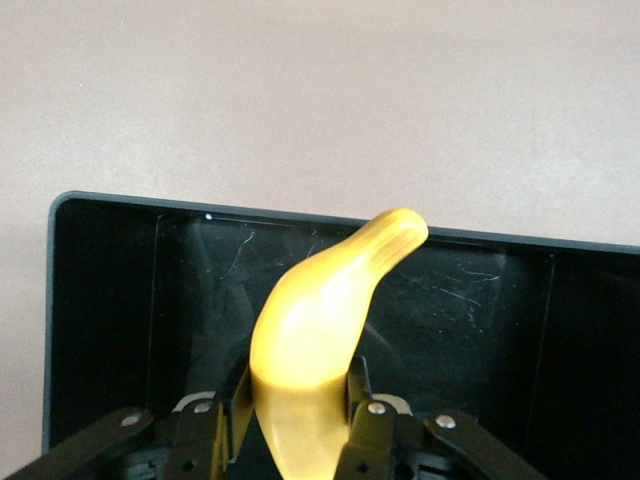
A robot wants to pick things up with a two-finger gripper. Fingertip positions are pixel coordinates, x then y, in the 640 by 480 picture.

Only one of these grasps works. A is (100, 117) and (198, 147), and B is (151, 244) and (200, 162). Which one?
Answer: B

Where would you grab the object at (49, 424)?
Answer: [[177, 236], [211, 174]]

